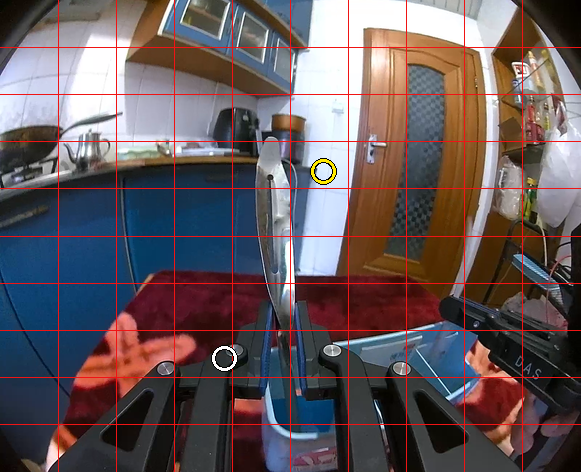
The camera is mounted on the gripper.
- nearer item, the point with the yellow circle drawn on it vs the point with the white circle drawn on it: point with the white circle drawn on it
